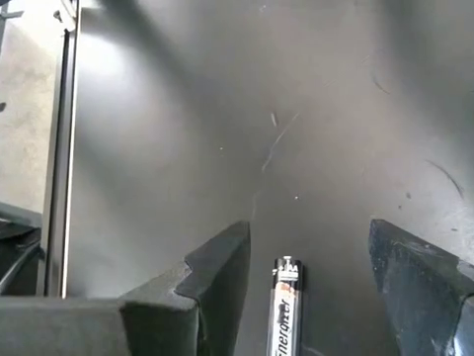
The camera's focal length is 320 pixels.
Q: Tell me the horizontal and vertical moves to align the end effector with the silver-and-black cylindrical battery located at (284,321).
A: 0.6 centimetres left and 5.8 centimetres down.
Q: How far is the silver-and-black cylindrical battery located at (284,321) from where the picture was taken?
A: Around 14.8 centimetres.
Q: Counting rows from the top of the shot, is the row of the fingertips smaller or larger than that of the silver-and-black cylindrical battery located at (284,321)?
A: Smaller.
